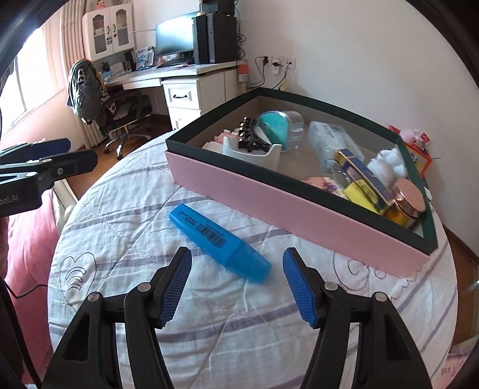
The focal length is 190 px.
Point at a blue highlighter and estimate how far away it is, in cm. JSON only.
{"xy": [225, 247], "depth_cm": 14.0}
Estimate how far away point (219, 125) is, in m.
0.236
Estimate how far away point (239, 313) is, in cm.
11.9
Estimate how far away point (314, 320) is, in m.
0.061
